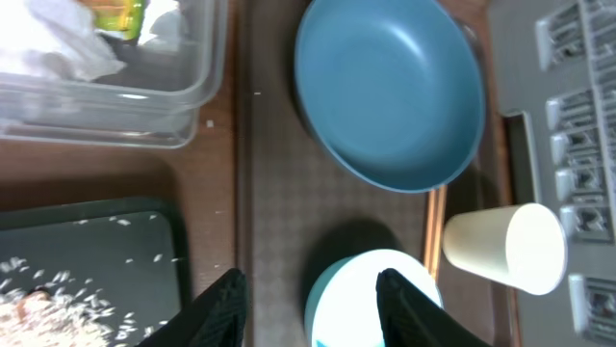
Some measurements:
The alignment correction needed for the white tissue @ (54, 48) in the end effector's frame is 15.2 centimetres left and 5.8 centimetres up.
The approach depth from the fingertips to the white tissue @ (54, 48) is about 12.7 centimetres.
